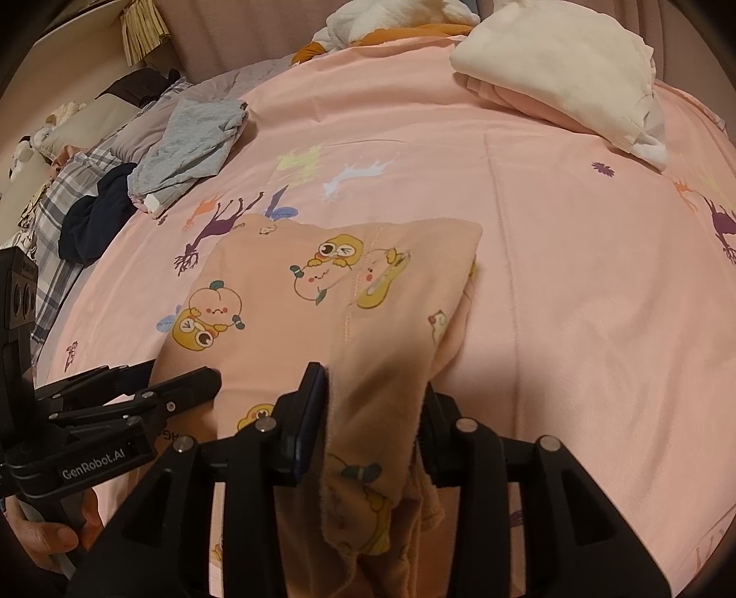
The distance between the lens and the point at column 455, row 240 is 134 mm.
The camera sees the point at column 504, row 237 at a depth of 166 mm.
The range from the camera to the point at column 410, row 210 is 203 mm.
